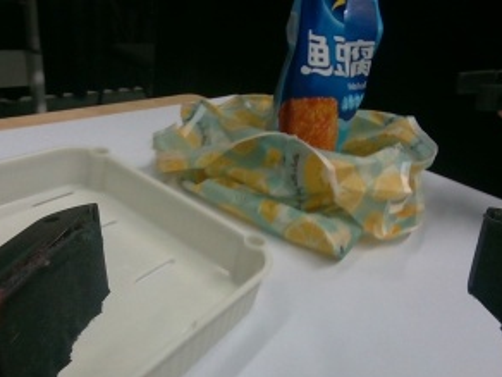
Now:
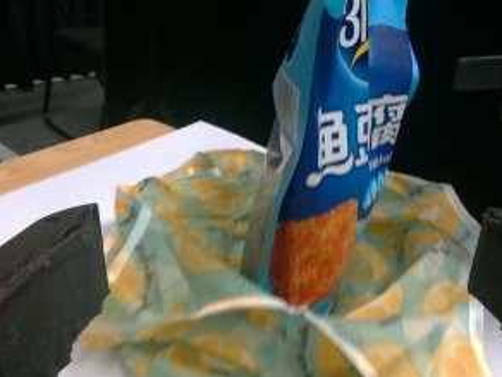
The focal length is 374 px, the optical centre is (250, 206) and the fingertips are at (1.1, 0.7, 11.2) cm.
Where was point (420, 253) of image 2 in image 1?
[382, 146]
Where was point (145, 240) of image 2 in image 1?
[202, 120]
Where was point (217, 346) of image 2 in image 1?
[243, 176]
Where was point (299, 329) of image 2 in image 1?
[293, 155]
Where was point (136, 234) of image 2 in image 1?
[197, 117]
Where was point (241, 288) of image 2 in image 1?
[259, 131]
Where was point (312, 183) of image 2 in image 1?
[304, 72]
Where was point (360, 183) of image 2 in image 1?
[338, 88]
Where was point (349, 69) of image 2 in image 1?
[330, 12]
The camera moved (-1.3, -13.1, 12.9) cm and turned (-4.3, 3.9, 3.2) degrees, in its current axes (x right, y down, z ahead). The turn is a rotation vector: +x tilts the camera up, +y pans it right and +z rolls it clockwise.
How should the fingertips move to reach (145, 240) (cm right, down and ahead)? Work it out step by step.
Same point in image 1: (202, 120)
Lens distortion: small
With the camera's turn undone = (202, 120) rotated by (4.3, -3.9, -3.2) degrees = (169, 92)
Shift in y = 92 - 240 = -148 px
Pixels from centre = 92 - 206 = -114 px
Depth = (focal length * move down - pixels from centre * move ahead) / shift = (374 * (-13.1) - (-114) * 12.9) / (-148) = (-4899.4 - (-1470.6)) / (-148) = -3428.8 / (-148) = 23.2 cm
Right of the camera = (x - centre x) * depth / focal length = (145 - 250) * 23.2 / 374 = -6.5 cm
Down from the camera = (y - centre y) * depth / focal length = (240 - 206) * 23.2 / 374 = 2.1 cm
From the fingertips = (right, down, depth) - fingertips = (-6.5, 2.1, 23.2) - (1.1, 0.7, 11.2) = (-7.6, 1.4, 12.0) cm
Is that point where the fingertips would close? no
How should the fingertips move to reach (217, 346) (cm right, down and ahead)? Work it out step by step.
Same point in image 1: (243, 176)
Lens distortion: small
With the camera's turn undone = (243, 176) rotated by (4.3, -3.9, -3.2) degrees = (215, 149)
Shift in y = 149 - 346 = -197 px
Pixels from centre = 149 - 206 = -57 px
Depth = (focal length * move down - pixels from centre * move ahead) / shift = (374 * (-13.1) - (-57) * 12.9) / (-197) = (-4899.4 - (-735.3)) / (-197) = -4164.1 / (-197) = 21.1 cm
Right of the camera = (x - centre x) * depth / focal length = (217 - 250) * 21.1 / 374 = -1.9 cm
Down from the camera = (y - centre y) * depth / focal length = (346 - 206) * 21.1 / 374 = 7.9 cm
From the fingertips = (right, down, depth) - fingertips = (-1.9, 7.9, 21.1) - (1.1, 0.7, 11.2) = (-3.0, 7.2, 9.9) cm
Is that point where the fingertips would close? no
